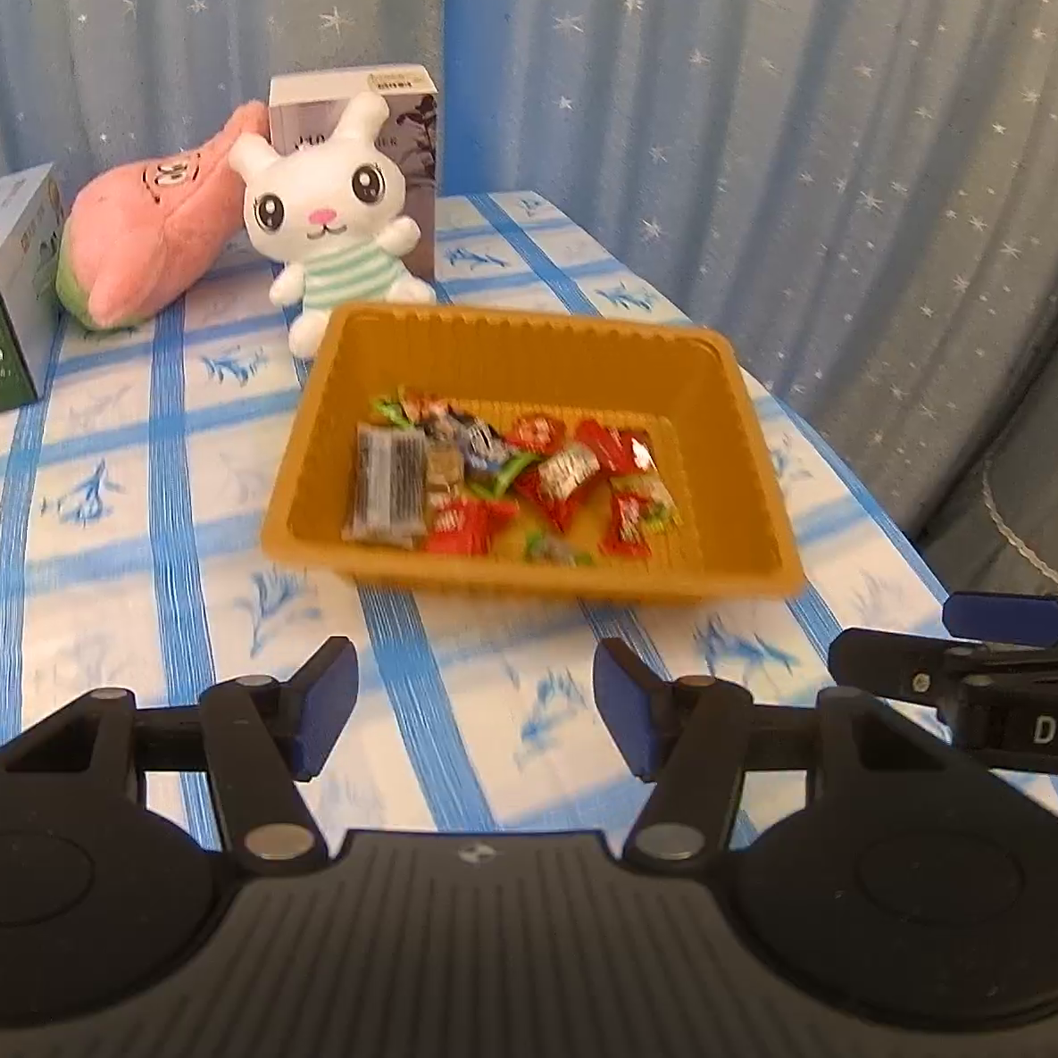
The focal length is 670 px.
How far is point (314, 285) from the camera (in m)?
0.469
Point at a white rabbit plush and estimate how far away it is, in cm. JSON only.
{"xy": [321, 208], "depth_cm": 43.4}
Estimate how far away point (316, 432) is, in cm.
35.9
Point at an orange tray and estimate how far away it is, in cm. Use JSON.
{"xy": [669, 381], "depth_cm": 45.3}
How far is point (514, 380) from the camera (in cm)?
45.7
